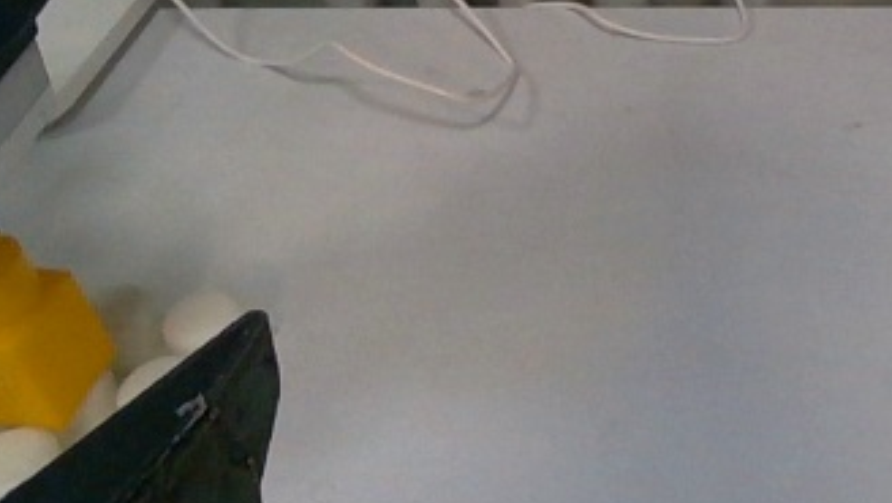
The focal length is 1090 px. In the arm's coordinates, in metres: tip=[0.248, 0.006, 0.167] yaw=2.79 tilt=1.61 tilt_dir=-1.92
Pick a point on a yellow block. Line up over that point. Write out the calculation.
Yellow block: at (14, 330)
Going straight down, the gripper lands: below the picture
Gap right in the picture: about -0.176 m
Gap up in the picture: about 0.152 m
Picture right, in the arm's axes = (cos(yaw), sin(yaw)) = (cos(2.79), sin(2.79)) = (-0.939, 0.344)
Picture up, in the arm's axes = (-sin(yaw), cos(yaw)) = (-0.344, -0.939)
Move = gap right * picture right + gap up * picture up = -0.176 * (-0.939, 0.344) + 0.152 * (-0.344, -0.939) = (0.113, -0.203) m
Target = tip + move = (0.248, 0.006) + (0.113, -0.203) = (0.361, -0.197) m
Distance to move = sqrt(0.113^2 + (-0.203)^2) = 0.232 m
Lined up before the move (within 0.02 m)? 0.232 >= 0.02, so no
